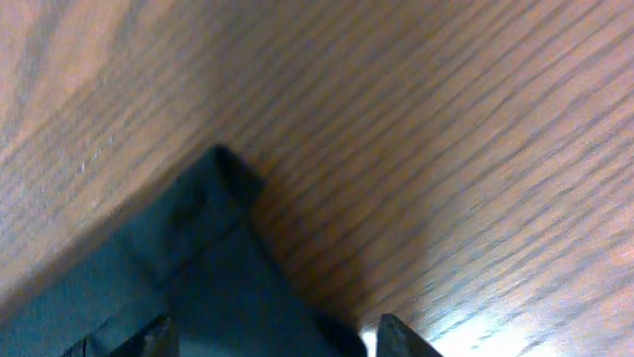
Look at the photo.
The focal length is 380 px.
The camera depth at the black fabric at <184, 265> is 11.3 cm.
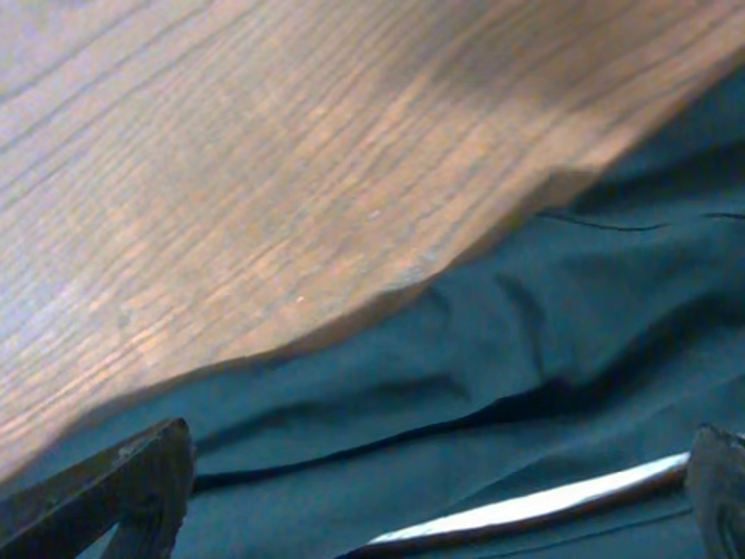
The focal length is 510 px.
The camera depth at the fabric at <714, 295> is 19.4 cm.
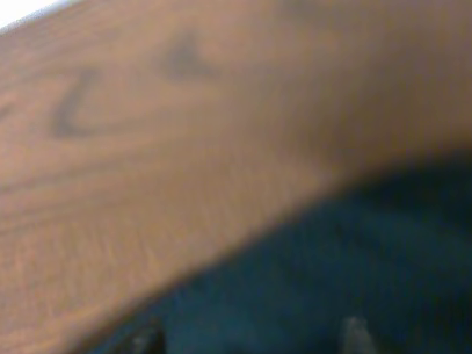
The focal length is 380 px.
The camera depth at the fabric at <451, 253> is 18.3 cm.
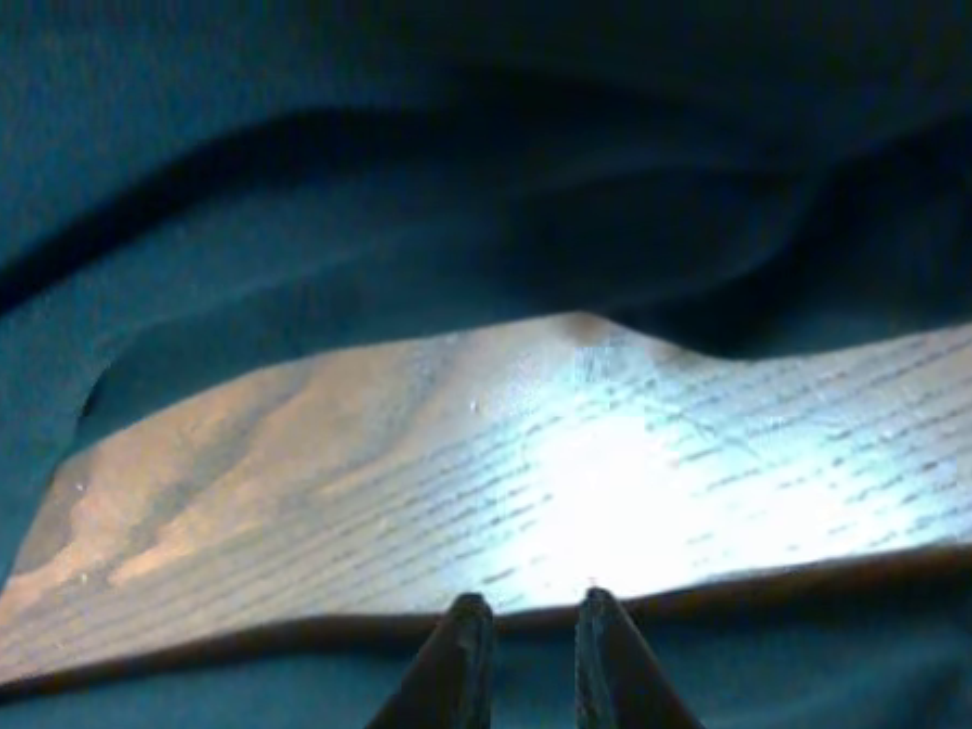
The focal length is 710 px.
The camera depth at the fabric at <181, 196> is 12.9 cm.
